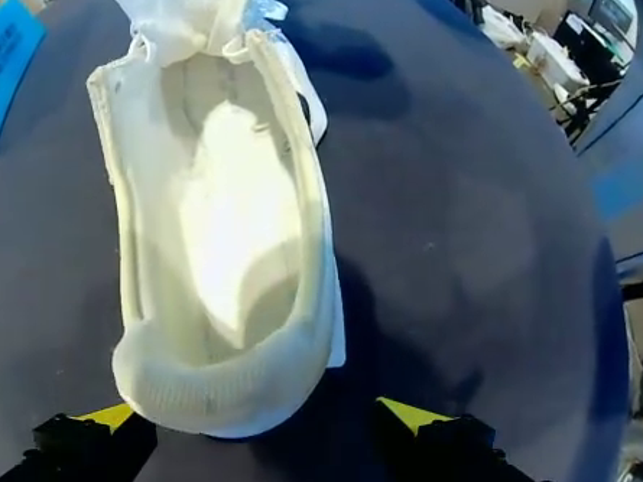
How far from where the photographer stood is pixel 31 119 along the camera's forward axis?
22.2 centimetres

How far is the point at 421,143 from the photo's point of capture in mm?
211

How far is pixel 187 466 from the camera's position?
0.135 m

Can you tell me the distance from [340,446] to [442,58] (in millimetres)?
337

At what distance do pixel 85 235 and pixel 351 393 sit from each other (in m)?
0.215

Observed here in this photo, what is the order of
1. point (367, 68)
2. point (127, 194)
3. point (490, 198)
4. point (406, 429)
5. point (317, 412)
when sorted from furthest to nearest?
point (367, 68), point (490, 198), point (317, 412), point (127, 194), point (406, 429)

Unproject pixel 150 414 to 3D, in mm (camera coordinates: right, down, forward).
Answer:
(-37, 38, 52)

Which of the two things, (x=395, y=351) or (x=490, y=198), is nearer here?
(x=395, y=351)

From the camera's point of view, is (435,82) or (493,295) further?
(435,82)

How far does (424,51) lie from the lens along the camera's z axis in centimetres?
25.1

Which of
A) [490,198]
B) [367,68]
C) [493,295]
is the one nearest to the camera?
[493,295]

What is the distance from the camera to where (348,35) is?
25.1cm

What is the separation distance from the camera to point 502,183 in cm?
20.6

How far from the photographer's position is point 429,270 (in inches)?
7.12

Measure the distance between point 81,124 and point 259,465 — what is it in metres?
0.326

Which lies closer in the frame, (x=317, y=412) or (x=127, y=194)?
(x=127, y=194)

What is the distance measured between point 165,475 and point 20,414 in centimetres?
15.2

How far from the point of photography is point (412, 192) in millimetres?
197

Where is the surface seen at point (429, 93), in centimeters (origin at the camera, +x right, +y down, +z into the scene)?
(9.7, -12.8, 23.0)

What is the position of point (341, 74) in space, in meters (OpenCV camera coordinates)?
(0.022, -0.140, 0.230)

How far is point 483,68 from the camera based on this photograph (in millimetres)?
252

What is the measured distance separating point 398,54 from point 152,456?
378mm
